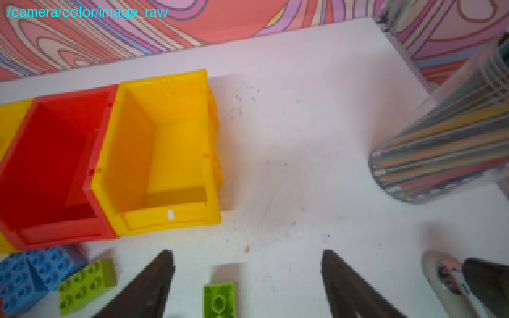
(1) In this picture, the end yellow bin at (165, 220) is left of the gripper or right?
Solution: Left.
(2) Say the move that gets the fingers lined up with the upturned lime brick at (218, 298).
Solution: Left by 31 millimeters, down by 120 millimeters.
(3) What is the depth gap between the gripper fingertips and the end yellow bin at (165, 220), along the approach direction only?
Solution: 91 millimeters.
